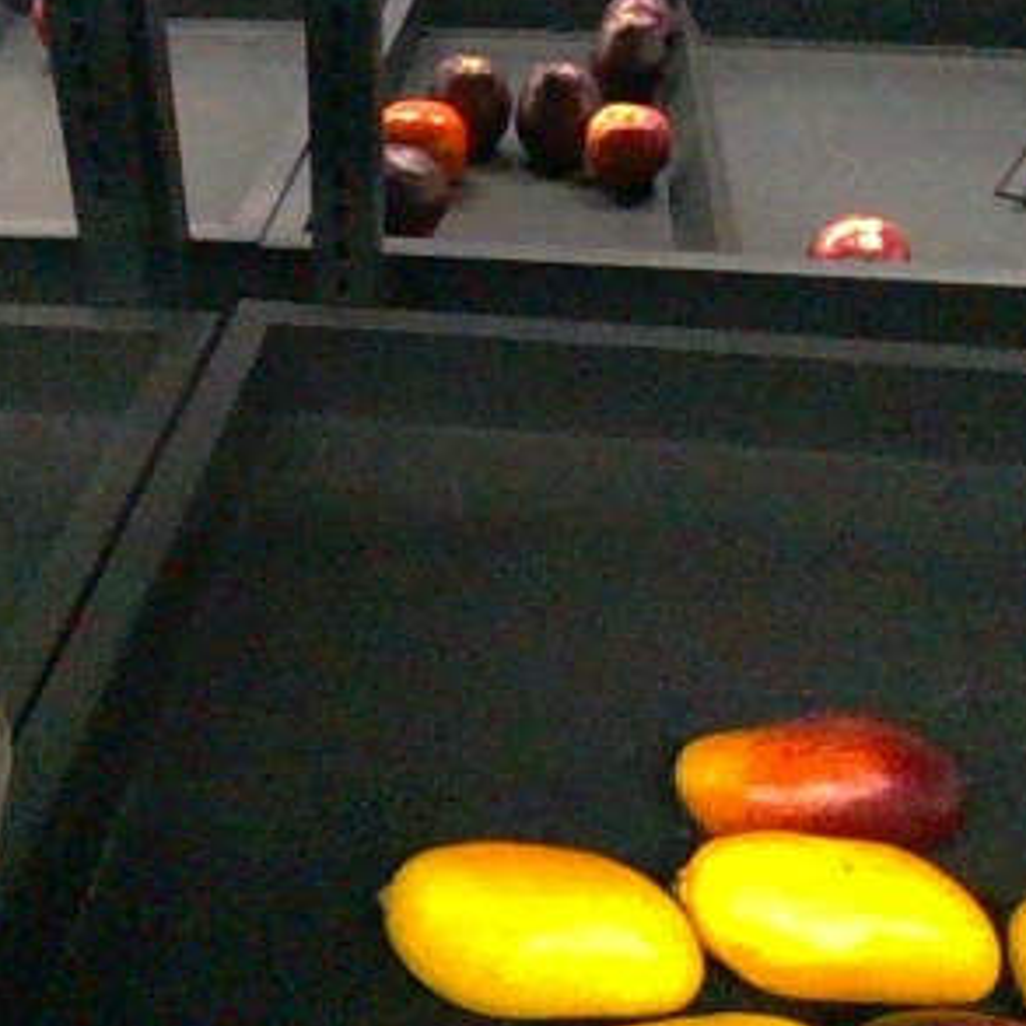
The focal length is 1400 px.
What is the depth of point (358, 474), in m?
0.84
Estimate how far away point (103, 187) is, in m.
0.89
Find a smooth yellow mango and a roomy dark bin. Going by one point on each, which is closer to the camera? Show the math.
Smooth yellow mango: pixel (541, 926), depth ≈ 52.0 cm
Roomy dark bin: pixel (470, 530), depth ≈ 79.3 cm
Comparison: 52.0 < 79.3
Closer: smooth yellow mango
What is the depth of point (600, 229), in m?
1.11
